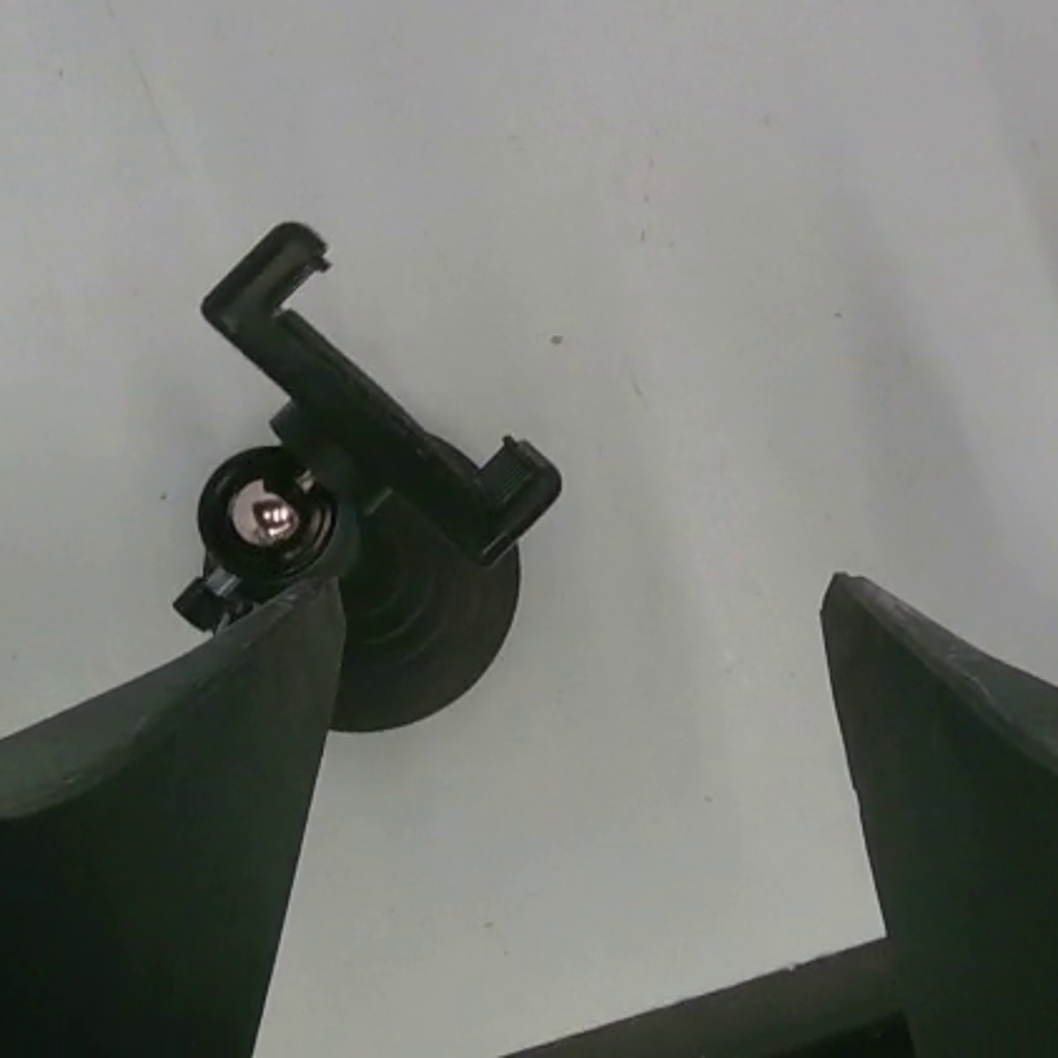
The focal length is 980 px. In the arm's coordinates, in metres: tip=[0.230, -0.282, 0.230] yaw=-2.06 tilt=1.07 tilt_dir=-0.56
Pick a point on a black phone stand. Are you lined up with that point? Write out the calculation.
Black phone stand: pixel (379, 427)
Where the gripper would land if lowered straight down: (513, 622)
Offset right in the image ≈ -0.036 m
Offset up in the image ≈ 0.034 m
Image right, in the arm's axes = (cos(yaw), sin(yaw)) = (cos(-2.06), sin(-2.06)) = (-0.470, -0.883)
Image up, in the arm's axes = (-sin(yaw), cos(yaw)) = (0.883, -0.470)
Move = offset right × image right + offset up × image up = -0.036 × (-0.470, -0.883) + 0.034 × (0.883, -0.470) = (0.047, 0.016) m
New position = tip + move = (0.230, -0.282) + (0.047, 0.016) = (0.277, -0.266) m
Length of the move = √(0.047² + 0.016²) = 0.050 m
Lined up (within 0.02 m)? 0.050 ≥ 0.02, so no
